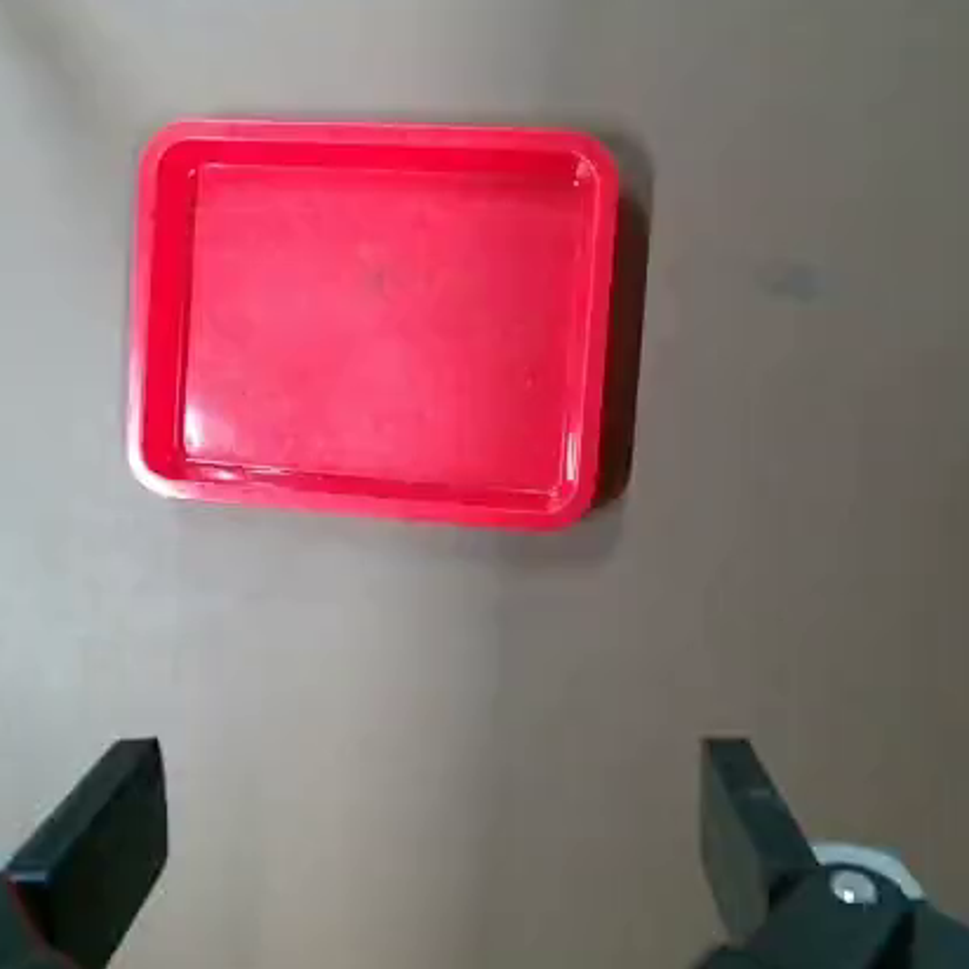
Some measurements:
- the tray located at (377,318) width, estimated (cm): 36
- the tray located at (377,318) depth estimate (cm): 65
